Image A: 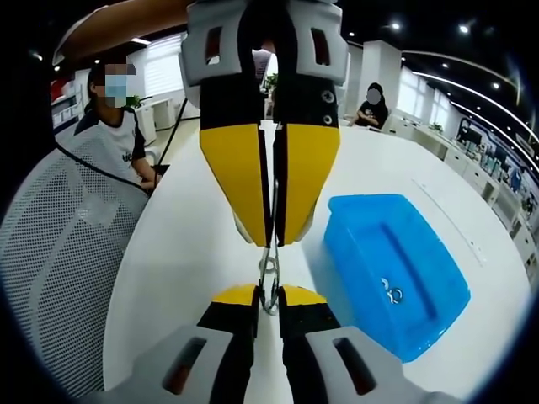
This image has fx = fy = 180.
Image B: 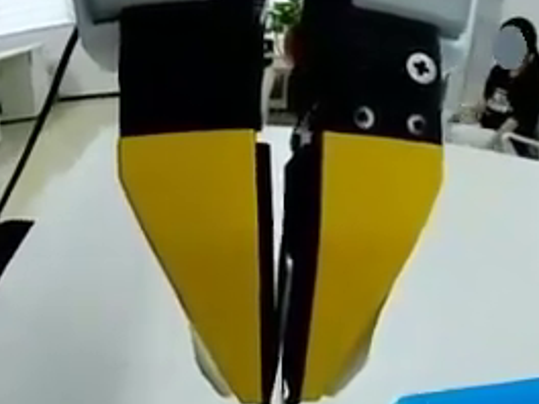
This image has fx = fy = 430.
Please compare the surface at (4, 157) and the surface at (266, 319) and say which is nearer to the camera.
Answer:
the surface at (266, 319)
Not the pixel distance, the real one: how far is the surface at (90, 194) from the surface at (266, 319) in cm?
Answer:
41.2 centimetres
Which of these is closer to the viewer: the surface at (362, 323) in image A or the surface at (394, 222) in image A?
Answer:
the surface at (362, 323) in image A
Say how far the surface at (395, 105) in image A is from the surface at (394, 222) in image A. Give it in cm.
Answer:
488.7 centimetres
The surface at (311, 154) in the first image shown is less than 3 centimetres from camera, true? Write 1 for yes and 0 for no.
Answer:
0
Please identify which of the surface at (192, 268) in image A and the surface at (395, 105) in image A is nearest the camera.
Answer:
the surface at (192, 268) in image A
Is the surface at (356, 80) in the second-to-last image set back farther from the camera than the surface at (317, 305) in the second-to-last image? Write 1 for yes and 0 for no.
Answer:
1
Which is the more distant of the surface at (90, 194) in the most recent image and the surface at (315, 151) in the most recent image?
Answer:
the surface at (90, 194) in the most recent image
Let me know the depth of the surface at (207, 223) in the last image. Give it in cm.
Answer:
6.5 centimetres
